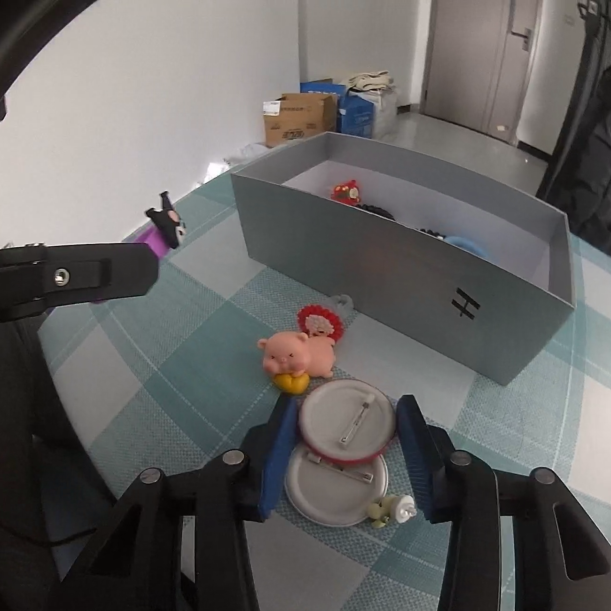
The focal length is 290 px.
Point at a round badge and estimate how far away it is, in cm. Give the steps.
Location: (347, 421)
Edge pixels: (305, 400), (389, 442)
Span in the image = √((389 − 305)² + (442 − 400)²) = 94 px
Actual span ≈ 4.0 cm
Distance from the camera = focal length × actual span / span in the image = 290 × 4.0 / 94 = 12.3 cm
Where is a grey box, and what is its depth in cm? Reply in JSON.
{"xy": [483, 312], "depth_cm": 11.3}
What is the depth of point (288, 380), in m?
0.125
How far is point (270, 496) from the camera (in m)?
0.069
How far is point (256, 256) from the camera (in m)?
0.181
